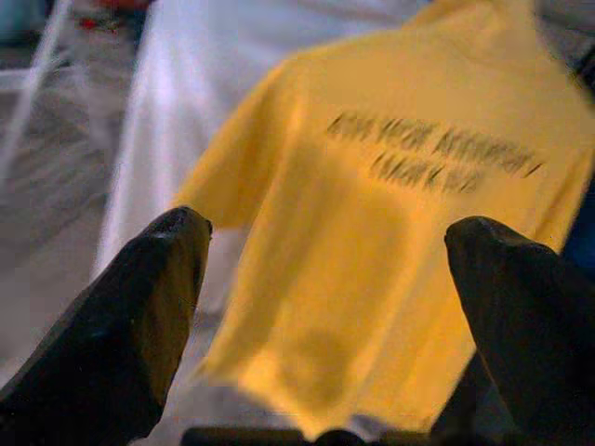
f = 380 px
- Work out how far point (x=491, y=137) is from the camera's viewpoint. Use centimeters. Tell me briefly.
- Approximately 36.0 centimeters.
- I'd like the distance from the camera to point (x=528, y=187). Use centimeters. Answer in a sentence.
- I'd estimate 40.3 centimeters.
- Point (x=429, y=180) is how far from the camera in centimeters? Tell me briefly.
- Around 37.3 centimeters.
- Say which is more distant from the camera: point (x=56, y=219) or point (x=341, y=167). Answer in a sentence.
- Point (x=56, y=219) is more distant.
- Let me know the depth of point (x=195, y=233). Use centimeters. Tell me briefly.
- Maybe 9.3 centimeters.
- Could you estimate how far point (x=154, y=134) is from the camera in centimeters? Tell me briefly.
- Close to 44.8 centimeters.
